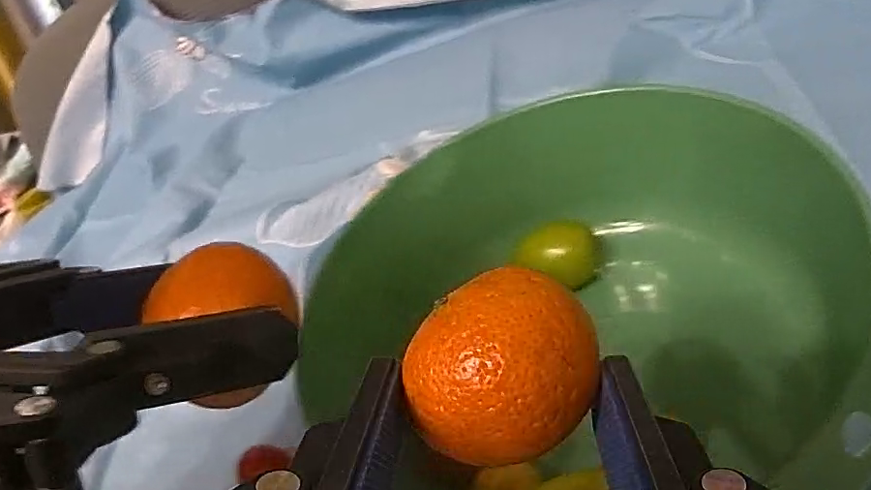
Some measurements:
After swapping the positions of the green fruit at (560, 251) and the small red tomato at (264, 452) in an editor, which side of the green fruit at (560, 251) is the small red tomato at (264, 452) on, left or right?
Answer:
right
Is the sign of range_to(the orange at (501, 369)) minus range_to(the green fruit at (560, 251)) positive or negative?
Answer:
negative
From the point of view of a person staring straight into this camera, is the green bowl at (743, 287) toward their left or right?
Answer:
left
